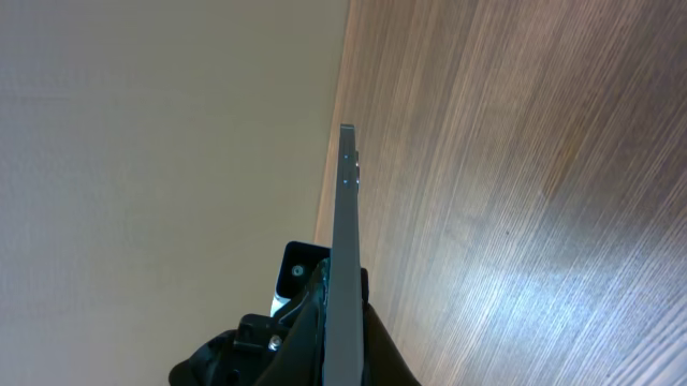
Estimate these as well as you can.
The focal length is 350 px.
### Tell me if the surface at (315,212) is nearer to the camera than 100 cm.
Yes

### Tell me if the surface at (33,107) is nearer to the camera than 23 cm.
No

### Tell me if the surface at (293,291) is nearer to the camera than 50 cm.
Yes

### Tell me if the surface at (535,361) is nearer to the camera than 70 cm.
Yes

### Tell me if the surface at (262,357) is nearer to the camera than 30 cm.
Yes

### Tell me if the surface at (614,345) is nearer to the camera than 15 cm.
No

